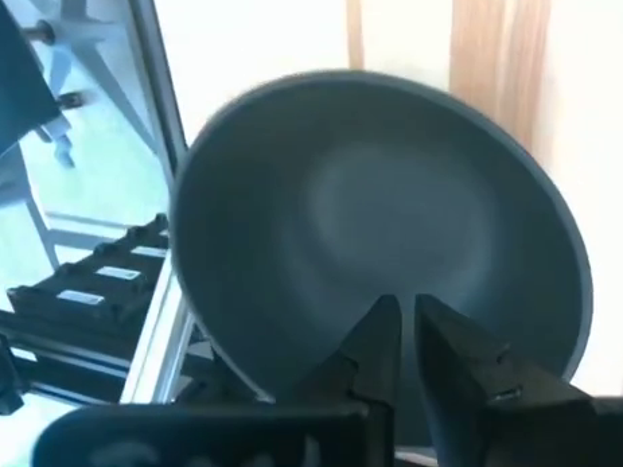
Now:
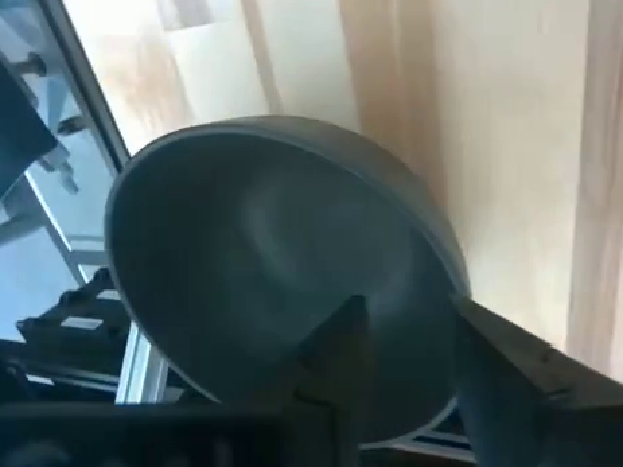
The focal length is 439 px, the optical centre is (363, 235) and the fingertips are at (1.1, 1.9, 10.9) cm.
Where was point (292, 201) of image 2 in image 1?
[365, 180]
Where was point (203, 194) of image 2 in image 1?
[278, 162]
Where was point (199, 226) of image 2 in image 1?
[264, 198]
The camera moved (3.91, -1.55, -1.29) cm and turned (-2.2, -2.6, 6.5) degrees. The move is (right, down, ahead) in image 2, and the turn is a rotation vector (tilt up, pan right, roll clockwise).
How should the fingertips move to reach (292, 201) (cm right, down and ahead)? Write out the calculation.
Match in image 1: (365, 180)
Lens distortion: small
Without the rotation = (365, 180) rotated by (2.2, 2.6, -6.5) degrees = (378, 162)
Disparity in x = 378 - 292 = 86 px
Pixels from centre = 378 - 363 = 15 px
Depth = (focal length · move right - pixels from centre · move ahead) / disparity = (439 · 3.91 - 15 · (-1.29)) / 86 = (1716.49 - (-19.35)) / 86 = 1735.84 / 86 = 20.2 cm
Right of the camera = (x - centre x) · depth / focal length = (292 - 363) · 20.2 / 439 = -3.3 cm
Down from the camera = (y - centre y) · depth / focal length = (201 - 235) · 20.2 / 439 = -1.6 cm
Offset = (right, down, depth) - fingertips = (-3.3, -1.6, 20.2) - (1.1, 1.9, 10.9) = (-4.4, -3.5, 9.3) cm
Between the fingers? no
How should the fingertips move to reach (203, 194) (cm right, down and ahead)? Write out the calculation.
Match in image 1: (278, 162)
Lens distortion: small
Without the rotation = (278, 162) rotated by (2.2, 2.6, -6.5) degrees = (289, 154)
Disparity in x = 289 - 203 = 86 px
Pixels from centre = 289 - 363 = -74 px
Depth = (focal length · move right - pixels from centre · move ahead) / disparity = (439 · 3.91 - (-74) · (-1.29)) / 86 = (1716.49 - 95.46) / 86 = 1621.03 / 86 = 18.8 cm
Right of the camera = (x - centre x) · depth / focal length = (203 - 363) · 18.8 / 439 = -6.9 cm
Down from the camera = (y - centre y) · depth / focal length = (194 - 235) · 18.8 / 439 = -1.8 cm
Offset = (right, down, depth) - fingertips = (-6.9, -1.8, 18.8) - (1.1, 1.9, 10.9) = (-8.0, -3.7, 7.9) cm
Between the fingers? no
